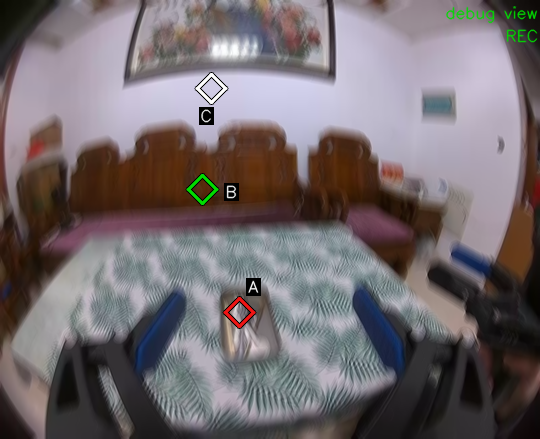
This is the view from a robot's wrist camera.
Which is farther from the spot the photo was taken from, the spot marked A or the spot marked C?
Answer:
The spot marked C is more distant.
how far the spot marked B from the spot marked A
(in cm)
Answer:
Roughly 123.9cm.
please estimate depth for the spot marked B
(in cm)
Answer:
It's roughly 151.1cm from the lens.
